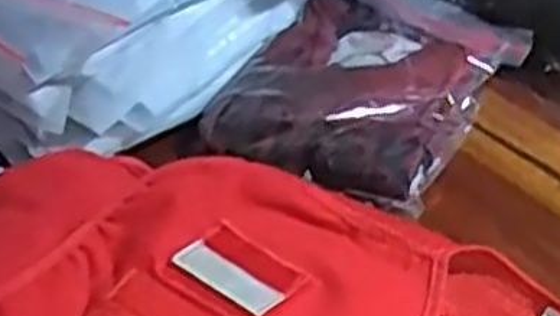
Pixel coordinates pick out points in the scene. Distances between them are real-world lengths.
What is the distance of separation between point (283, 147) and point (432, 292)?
16.3 cm

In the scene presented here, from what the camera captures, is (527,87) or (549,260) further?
(527,87)

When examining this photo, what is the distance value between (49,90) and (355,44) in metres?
0.234

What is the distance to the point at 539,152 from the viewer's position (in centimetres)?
72.3

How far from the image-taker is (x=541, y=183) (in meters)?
0.703

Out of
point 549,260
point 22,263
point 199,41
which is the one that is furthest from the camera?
point 199,41

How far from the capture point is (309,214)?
0.608 meters

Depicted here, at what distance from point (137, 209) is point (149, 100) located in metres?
0.130

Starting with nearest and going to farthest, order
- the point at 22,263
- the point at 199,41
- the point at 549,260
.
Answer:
the point at 22,263
the point at 549,260
the point at 199,41

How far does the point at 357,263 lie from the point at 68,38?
25.0cm

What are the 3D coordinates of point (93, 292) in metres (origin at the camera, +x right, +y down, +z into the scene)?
(-0.108, 0.078, 0.577)

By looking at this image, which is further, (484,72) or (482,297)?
(484,72)

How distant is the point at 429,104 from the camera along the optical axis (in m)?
0.718

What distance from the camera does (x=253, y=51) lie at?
75.9 cm

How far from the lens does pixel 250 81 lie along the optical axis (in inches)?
28.79

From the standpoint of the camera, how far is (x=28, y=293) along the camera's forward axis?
0.568 m

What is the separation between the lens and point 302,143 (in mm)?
687

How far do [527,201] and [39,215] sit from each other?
333mm

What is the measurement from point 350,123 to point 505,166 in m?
0.121

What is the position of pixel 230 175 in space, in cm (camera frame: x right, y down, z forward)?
(-3.0, 1.1, 61.2)

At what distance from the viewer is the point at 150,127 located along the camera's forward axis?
0.700 meters

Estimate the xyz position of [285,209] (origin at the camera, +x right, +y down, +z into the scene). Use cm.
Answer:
(0.3, 3.2, 61.0)
